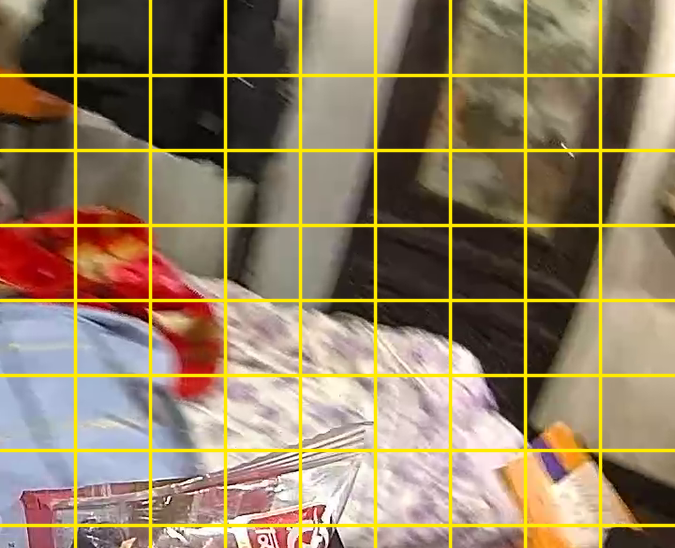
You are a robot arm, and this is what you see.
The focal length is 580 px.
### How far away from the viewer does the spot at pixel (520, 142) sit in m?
1.31

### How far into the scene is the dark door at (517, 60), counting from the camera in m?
1.29

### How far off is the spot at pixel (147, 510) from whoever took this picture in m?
0.10

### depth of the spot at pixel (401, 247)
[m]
1.38

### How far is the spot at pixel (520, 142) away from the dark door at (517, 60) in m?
0.20

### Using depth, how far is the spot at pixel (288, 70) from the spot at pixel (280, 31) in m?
0.12

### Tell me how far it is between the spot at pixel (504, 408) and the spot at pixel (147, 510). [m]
1.39

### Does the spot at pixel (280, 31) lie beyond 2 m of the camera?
Nope.

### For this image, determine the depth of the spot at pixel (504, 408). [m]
1.38

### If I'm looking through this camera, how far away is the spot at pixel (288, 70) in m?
1.33

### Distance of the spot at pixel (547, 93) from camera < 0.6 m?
Nope.

